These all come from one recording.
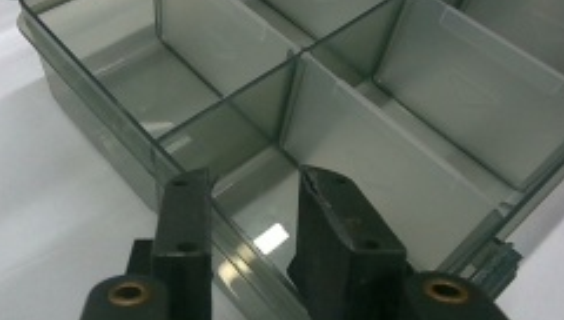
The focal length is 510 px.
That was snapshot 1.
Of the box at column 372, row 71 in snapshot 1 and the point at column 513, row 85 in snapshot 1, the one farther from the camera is the box at column 372, row 71 in snapshot 1.
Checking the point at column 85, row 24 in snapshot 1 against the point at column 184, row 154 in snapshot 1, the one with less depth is the point at column 184, row 154 in snapshot 1.
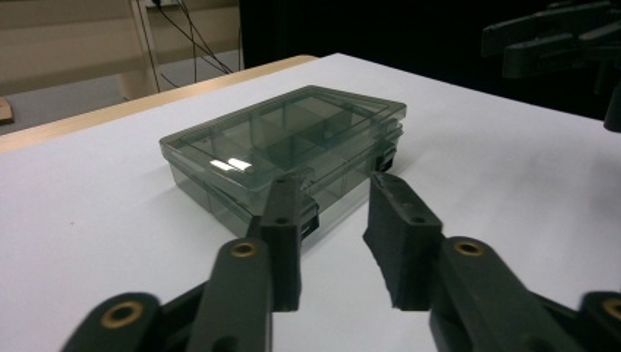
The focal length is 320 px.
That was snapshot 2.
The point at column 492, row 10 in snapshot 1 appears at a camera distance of 20 centimeters.
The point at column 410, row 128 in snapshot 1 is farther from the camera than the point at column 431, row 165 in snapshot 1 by 6 centimeters.
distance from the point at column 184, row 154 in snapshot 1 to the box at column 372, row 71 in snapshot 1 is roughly 8 centimeters
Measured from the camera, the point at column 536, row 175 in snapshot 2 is 34 centimeters away.
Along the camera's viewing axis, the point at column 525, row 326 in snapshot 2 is 5 centimeters out.
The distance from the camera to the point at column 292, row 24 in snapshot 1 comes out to 21 centimeters.
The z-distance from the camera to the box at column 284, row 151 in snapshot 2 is 30 centimeters.
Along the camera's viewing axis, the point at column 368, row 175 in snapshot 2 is 31 centimeters out.
